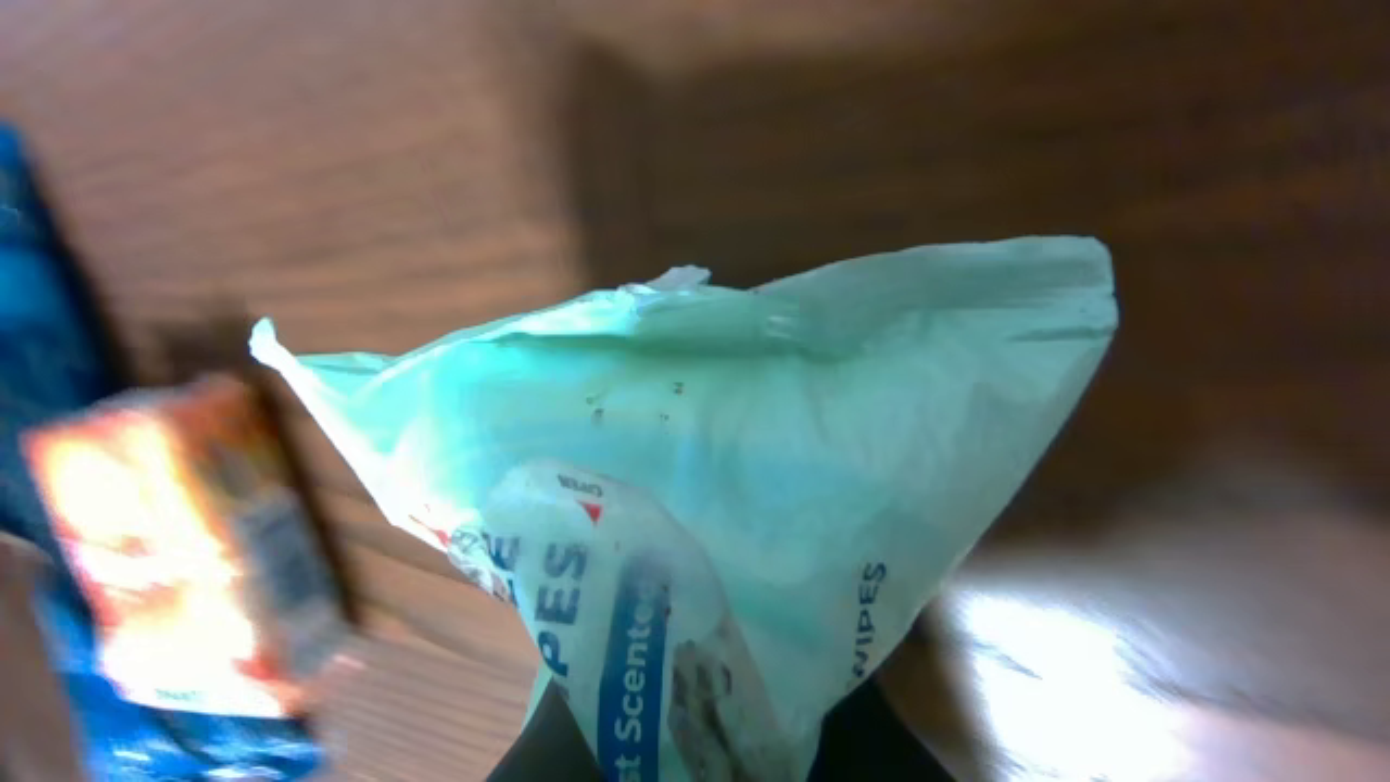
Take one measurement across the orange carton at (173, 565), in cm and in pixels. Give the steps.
True size ≈ 5.5 cm
Endpoints: (88, 596), (305, 519)
Size in the image = √((305 − 88)² + (596 − 519)²) = 230 px
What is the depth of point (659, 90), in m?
0.094
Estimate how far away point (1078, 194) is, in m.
0.074
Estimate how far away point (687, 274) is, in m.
0.098
